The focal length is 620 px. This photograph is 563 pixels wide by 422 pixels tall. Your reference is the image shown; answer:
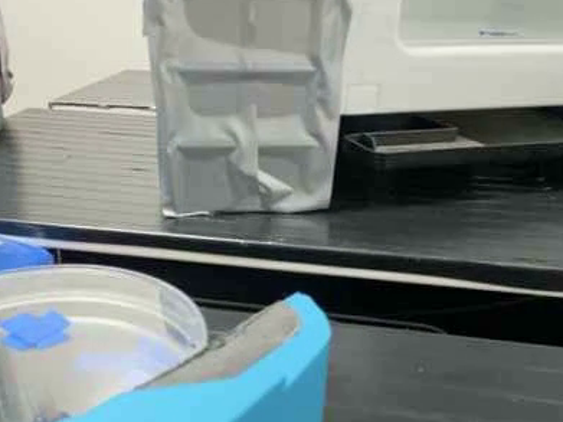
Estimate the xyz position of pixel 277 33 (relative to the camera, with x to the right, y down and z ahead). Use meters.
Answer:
(-0.002, -0.080, 0.291)

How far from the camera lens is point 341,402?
0.530 ft

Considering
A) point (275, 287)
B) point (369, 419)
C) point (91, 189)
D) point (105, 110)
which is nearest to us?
point (369, 419)

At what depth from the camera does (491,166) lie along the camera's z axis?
38.5 centimetres

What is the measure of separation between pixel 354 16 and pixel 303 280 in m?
0.144

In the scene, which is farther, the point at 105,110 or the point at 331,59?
the point at 105,110

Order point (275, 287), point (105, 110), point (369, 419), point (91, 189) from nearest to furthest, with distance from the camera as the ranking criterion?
1. point (369, 419)
2. point (275, 287)
3. point (91, 189)
4. point (105, 110)

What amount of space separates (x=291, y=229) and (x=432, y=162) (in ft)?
0.287

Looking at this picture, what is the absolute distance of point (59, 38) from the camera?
3.736 feet

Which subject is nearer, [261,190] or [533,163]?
[261,190]

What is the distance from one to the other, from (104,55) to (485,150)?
94.4 cm

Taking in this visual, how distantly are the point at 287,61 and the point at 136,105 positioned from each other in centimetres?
38.2

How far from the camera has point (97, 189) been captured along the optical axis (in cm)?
35.8

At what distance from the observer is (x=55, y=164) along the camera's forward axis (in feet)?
1.337

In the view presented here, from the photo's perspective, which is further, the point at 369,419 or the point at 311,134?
the point at 311,134

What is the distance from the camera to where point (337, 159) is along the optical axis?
355 mm

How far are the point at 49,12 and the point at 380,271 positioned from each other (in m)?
1.040

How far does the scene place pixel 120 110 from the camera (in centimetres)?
63.1

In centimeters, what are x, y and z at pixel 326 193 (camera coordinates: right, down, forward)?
(2.2, -0.9, 32.2)

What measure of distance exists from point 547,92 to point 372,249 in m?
0.191

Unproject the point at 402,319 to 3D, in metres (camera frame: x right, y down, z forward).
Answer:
(0.054, 0.049, 0.286)

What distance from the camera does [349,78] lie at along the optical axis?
34.8cm

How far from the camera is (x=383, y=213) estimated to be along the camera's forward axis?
1.056 feet
